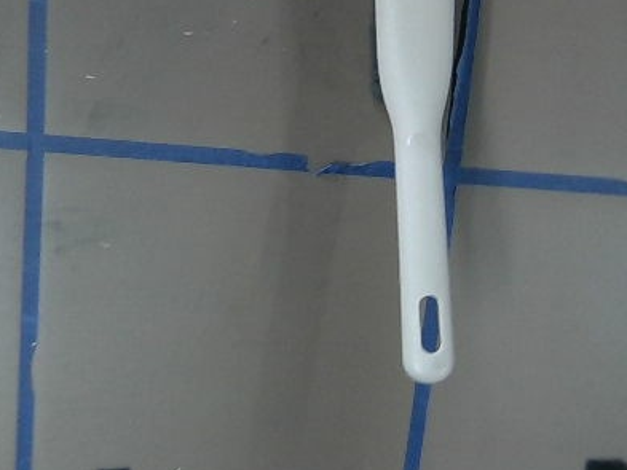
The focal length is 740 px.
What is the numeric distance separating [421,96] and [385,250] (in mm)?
109

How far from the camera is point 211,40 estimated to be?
1.320ft

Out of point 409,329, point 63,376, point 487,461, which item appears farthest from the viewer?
point 487,461

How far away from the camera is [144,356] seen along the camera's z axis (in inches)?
17.29

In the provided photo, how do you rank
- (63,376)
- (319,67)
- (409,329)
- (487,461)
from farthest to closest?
(487,461), (63,376), (319,67), (409,329)

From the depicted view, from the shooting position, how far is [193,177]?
0.418 meters

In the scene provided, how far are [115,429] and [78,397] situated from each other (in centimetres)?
3.0

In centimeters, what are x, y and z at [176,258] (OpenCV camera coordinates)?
(-7.9, 1.4, 42.8)

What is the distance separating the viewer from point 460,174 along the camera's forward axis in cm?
42.9

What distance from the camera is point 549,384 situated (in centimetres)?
46.3

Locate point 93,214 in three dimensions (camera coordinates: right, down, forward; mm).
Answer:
(-125, -12, 418)

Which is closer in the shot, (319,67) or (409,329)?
(409,329)

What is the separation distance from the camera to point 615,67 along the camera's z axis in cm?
42.2

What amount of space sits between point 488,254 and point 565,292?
54 mm

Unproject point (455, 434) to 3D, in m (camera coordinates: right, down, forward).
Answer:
(0.088, 0.124, 0.466)

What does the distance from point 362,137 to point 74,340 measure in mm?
206

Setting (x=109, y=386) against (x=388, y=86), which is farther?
(x=109, y=386)

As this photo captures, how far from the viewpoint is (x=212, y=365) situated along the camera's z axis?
1.456 ft

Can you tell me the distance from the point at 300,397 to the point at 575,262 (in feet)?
0.602

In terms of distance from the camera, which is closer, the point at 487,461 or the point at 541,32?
the point at 541,32

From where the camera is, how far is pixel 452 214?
0.433 metres

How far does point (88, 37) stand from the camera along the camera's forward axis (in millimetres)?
397

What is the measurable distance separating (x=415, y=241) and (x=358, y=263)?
0.085 m
